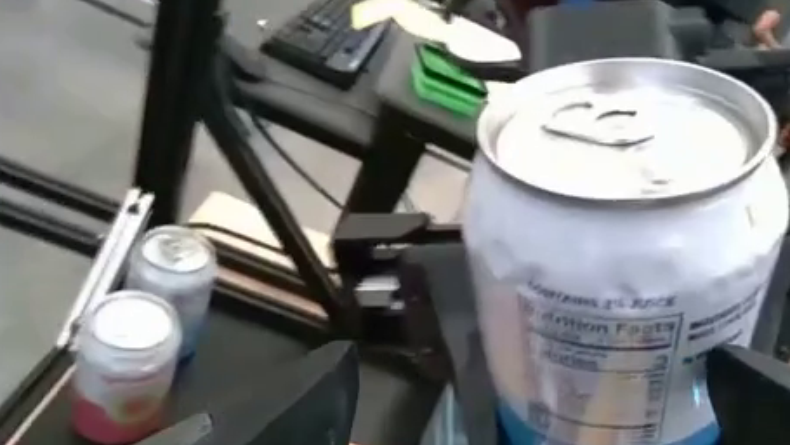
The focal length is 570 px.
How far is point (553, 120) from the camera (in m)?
0.108
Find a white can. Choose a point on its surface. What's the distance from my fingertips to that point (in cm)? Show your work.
Where the fingertips would meet: pixel (534, 366), depth ≈ 10.9 cm
White can: pixel (631, 209), depth ≈ 9.3 cm
Ahead = object depth − fingertip depth = 9.3 − 10.9 = -1.6 cm
Right of the fingertips ≈ 1.4 cm
Down from the fingertips ≈ -2.8 cm
Total distance = √(ahead² + right² + down²) = √((-1.6)² + 1.4² + (-2.8)²) = 3.5 cm
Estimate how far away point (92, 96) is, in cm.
197.4
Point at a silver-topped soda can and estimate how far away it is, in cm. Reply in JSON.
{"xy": [171, 270], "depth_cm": 44.5}
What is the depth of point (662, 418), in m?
0.118
